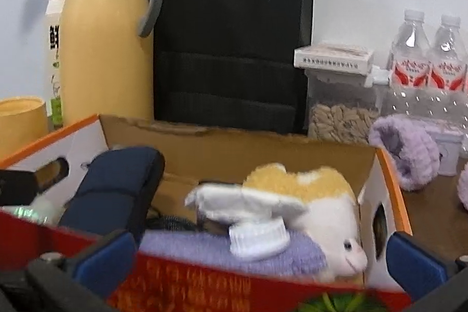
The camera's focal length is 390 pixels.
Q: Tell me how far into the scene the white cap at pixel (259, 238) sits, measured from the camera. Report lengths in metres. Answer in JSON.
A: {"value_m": 0.240}
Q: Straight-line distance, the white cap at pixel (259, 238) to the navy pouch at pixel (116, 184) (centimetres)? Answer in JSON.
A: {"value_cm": 12.0}
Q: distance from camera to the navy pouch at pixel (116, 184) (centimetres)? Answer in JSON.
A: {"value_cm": 28.0}
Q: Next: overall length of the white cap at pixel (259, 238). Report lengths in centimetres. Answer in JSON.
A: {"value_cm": 3.9}
